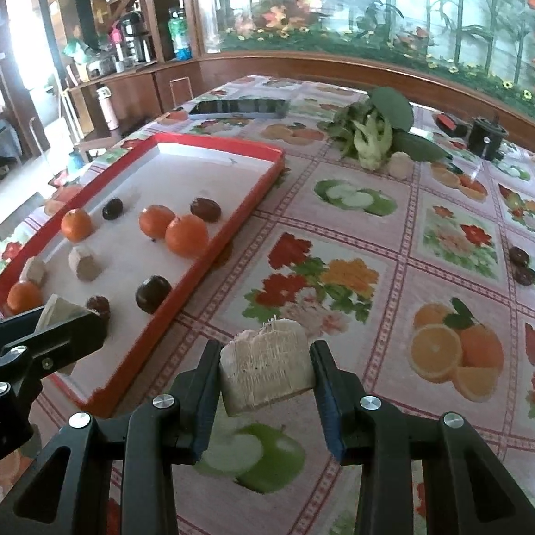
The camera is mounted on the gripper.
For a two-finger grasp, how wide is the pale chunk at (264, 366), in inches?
Looks like 1.3 in.

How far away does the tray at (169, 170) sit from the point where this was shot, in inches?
It's about 12.7 in away.

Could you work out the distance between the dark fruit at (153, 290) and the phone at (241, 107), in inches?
roughly 15.2 in

